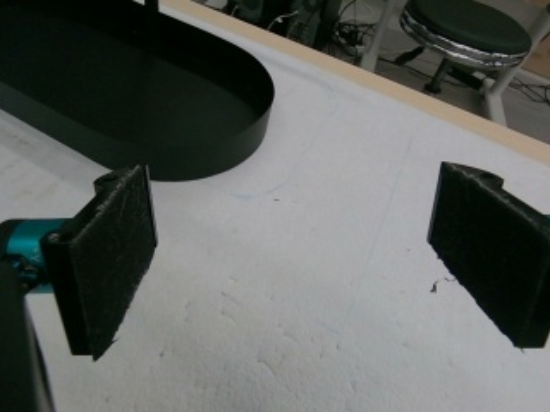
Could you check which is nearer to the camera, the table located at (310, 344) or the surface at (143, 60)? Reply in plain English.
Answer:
The table located at (310, 344) is in front.
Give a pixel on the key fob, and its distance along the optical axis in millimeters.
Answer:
I don't see the key fob anywhere in the frame.
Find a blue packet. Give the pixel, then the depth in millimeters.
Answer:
I can't answer that: there isn't a blue packet in the photo.
